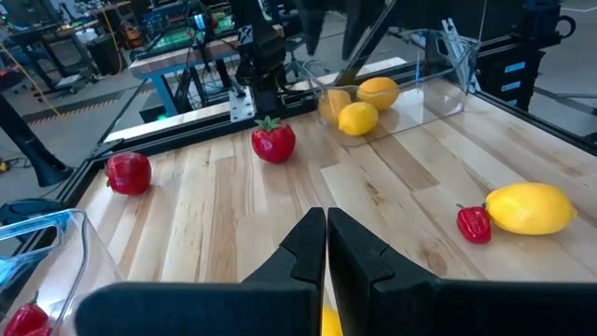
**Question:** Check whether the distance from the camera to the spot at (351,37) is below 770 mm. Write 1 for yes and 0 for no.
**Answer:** 1

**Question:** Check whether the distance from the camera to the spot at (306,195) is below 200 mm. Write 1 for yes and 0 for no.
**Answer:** 0

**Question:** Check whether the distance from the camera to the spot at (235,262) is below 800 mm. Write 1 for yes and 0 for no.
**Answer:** 1

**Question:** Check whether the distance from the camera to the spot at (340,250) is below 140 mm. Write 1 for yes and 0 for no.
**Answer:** 1

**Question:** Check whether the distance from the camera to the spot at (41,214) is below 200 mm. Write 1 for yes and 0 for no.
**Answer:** 0

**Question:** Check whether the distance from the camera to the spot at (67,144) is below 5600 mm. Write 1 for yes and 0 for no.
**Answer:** 1

